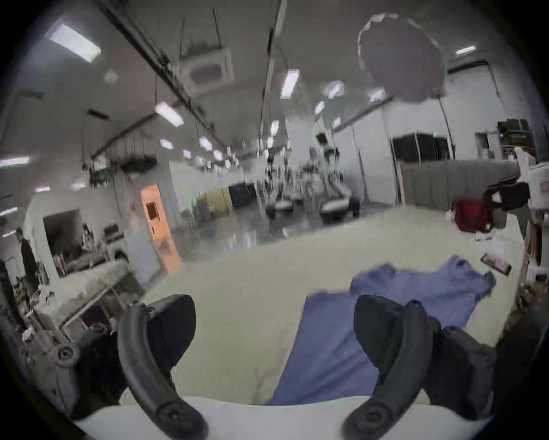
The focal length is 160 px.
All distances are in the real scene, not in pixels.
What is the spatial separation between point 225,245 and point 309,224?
1674 millimetres

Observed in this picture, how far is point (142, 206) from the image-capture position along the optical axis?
5.944 meters

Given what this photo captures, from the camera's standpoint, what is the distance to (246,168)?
7.829 meters

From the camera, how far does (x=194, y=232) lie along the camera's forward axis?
209.53 inches

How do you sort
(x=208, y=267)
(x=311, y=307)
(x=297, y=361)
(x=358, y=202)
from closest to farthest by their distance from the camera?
(x=297, y=361) < (x=311, y=307) < (x=208, y=267) < (x=358, y=202)

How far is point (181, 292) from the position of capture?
709 millimetres

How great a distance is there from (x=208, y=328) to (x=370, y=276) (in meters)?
0.585

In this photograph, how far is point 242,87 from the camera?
198.61 inches

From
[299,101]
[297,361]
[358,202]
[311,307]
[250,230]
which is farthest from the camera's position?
[299,101]

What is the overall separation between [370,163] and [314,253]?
9.650 ft

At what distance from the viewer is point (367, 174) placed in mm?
3029

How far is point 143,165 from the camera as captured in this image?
5016 millimetres

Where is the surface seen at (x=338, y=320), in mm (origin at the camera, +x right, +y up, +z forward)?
(174, -275, 370)

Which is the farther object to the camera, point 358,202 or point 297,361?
point 358,202

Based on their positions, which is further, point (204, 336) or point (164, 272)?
point (164, 272)

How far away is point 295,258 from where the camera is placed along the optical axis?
0.829 metres

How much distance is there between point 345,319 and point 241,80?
7.137 metres

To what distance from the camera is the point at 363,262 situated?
2.010ft

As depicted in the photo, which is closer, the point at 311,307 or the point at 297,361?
the point at 297,361

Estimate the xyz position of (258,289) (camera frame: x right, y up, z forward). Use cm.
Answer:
(-7.0, -28.5, 63.6)

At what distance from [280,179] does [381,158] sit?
90.87 inches

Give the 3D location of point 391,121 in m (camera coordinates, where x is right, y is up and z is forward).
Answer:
(5.208, 4.425, 5.115)

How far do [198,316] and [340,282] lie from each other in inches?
21.87
